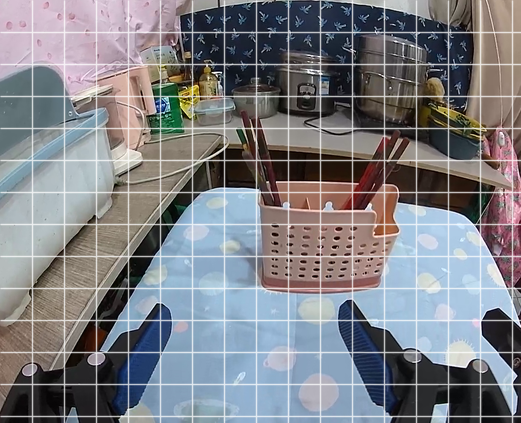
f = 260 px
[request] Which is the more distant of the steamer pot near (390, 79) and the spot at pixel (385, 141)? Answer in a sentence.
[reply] Comparing how far the steamer pot near (390, 79) and the spot at pixel (385, 141) are from the camera, the farther is the steamer pot near (390, 79).
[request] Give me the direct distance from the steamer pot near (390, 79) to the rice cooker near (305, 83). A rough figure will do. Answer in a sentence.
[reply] The steamer pot near (390, 79) and the rice cooker near (305, 83) sit about 312 millimeters from each other.
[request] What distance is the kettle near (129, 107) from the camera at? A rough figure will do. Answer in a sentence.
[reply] In this image, the depth of the kettle near (129, 107) is roughly 613 millimeters.
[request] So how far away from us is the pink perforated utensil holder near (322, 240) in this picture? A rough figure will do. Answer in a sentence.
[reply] From where the picture was taken, the pink perforated utensil holder near (322, 240) is about 306 millimeters away.
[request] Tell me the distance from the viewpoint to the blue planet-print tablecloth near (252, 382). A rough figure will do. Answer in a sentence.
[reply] The camera is separated from the blue planet-print tablecloth near (252, 382) by 255 millimeters.
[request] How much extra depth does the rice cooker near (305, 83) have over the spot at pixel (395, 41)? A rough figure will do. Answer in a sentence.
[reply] In this image, the rice cooker near (305, 83) is behind the spot at pixel (395, 41) by roughly 231 millimeters.
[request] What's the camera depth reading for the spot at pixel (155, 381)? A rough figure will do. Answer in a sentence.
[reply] From the viewpoint of this photo, the spot at pixel (155, 381) is 249 millimeters away.
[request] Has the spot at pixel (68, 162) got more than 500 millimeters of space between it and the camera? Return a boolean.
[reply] False
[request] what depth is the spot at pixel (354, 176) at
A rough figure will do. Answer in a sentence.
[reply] Measured from the camera, the spot at pixel (354, 176) is 833 millimeters away.
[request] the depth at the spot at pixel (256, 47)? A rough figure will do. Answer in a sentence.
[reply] In this image, the depth of the spot at pixel (256, 47) is roughly 1070 millimeters.
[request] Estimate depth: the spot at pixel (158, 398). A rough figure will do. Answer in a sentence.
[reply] The camera sees the spot at pixel (158, 398) at a depth of 231 millimeters.
